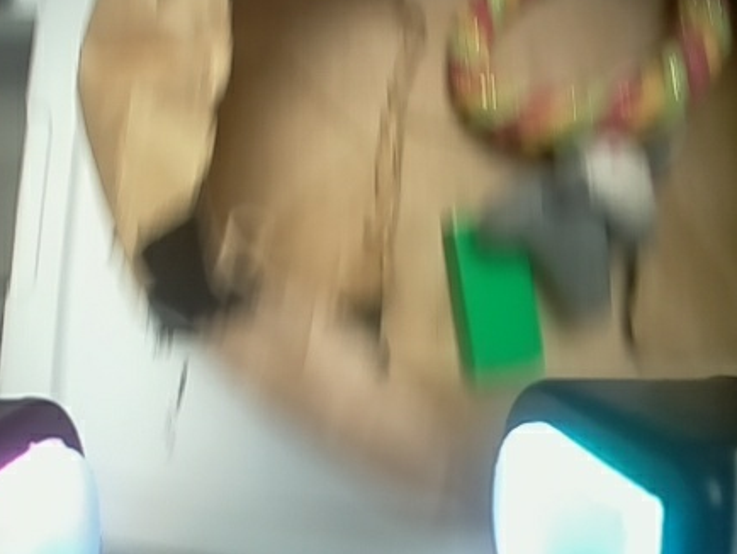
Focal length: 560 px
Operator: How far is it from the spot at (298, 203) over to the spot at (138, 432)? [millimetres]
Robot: 124 mm
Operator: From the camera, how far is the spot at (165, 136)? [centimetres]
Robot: 12.4 cm
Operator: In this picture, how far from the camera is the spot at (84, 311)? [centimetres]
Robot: 24.0 cm
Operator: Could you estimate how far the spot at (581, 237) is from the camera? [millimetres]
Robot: 205 mm
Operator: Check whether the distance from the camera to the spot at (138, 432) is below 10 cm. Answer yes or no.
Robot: no
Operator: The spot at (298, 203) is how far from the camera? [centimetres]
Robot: 23.4 cm
